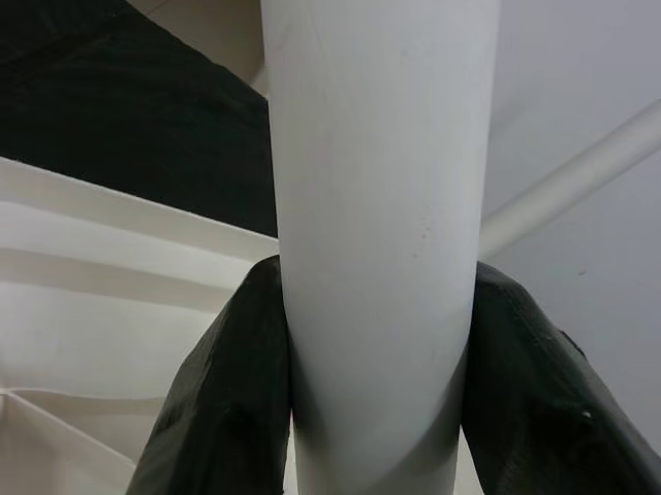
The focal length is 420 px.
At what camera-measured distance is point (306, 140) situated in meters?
0.062

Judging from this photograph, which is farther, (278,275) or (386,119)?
(278,275)

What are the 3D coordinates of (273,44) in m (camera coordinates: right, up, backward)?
(-0.009, 0.031, -0.064)

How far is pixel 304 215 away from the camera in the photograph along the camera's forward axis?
64 mm

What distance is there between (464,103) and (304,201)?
2.7cm

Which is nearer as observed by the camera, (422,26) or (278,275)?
(422,26)

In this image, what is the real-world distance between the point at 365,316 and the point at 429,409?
20 mm

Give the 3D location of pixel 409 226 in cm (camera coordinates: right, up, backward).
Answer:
(1.1, 0.3, -6.1)

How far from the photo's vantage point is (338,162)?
6.0 cm

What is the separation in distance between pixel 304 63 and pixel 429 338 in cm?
4.5

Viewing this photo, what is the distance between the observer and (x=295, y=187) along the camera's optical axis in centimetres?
6.5

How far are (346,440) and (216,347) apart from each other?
27 millimetres

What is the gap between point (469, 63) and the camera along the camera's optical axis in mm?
60

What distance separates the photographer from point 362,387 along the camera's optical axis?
6.5 centimetres

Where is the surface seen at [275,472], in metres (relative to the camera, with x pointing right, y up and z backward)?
(-0.008, -0.033, -0.062)

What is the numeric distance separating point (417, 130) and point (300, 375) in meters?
0.043

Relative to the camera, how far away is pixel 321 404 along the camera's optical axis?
0.069 metres

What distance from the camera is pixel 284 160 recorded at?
67 mm

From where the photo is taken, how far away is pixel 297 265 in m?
0.068
